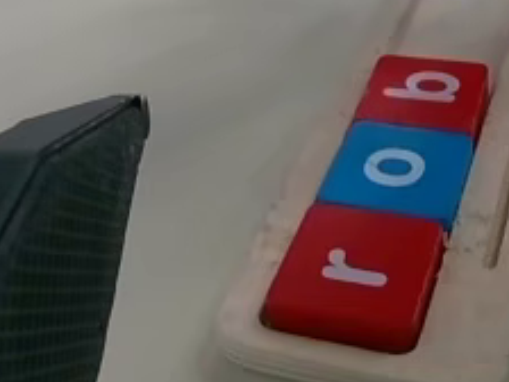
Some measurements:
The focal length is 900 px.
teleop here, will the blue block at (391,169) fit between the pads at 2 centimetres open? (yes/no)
No

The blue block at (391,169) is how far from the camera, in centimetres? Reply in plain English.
About 21 centimetres.

